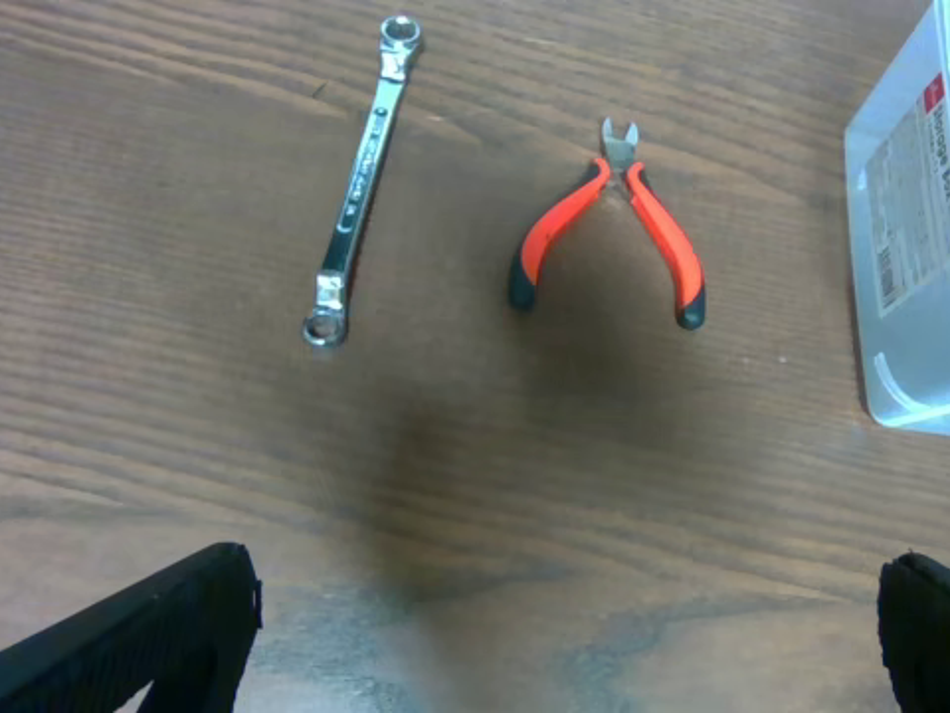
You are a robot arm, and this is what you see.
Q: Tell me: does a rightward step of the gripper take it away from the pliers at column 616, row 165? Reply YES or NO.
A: NO
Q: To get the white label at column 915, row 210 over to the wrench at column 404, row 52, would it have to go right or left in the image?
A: left
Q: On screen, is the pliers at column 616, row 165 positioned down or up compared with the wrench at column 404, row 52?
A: down
